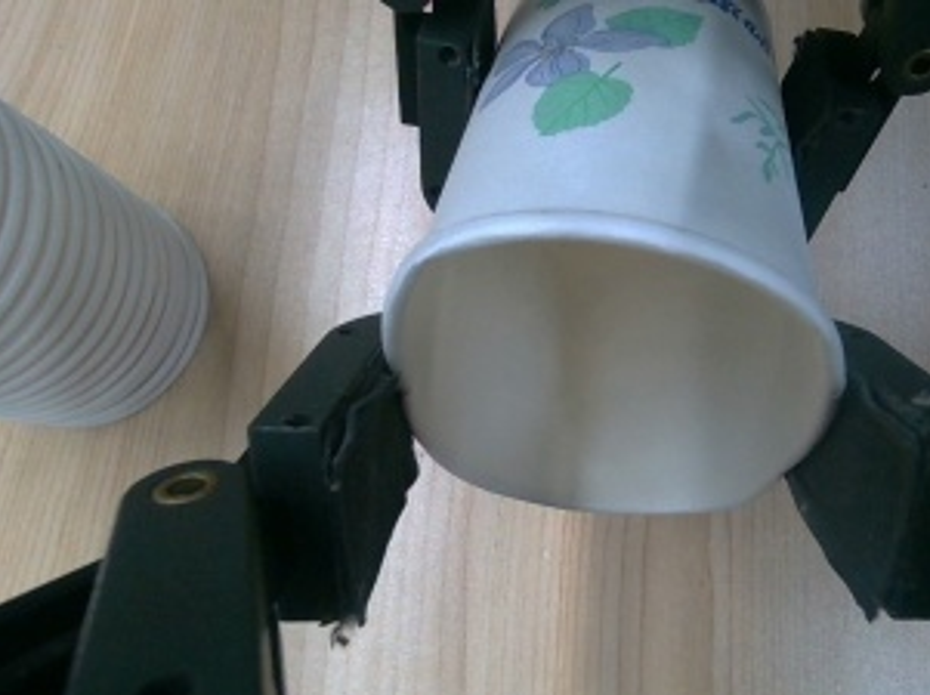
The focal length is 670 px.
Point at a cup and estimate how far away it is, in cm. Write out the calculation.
Position in the image: (613, 353)
Edge pixels: (412, 256), (804, 256)
Span in pixels = 804 - 412 = 392 px
True span ~ 4.4 cm
Depth = focal length * true span / span in pixels = 670 * 4.4 / 392 = 7.5 cm
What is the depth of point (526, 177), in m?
0.071
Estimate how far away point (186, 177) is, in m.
0.213
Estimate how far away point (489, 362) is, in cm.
8.5
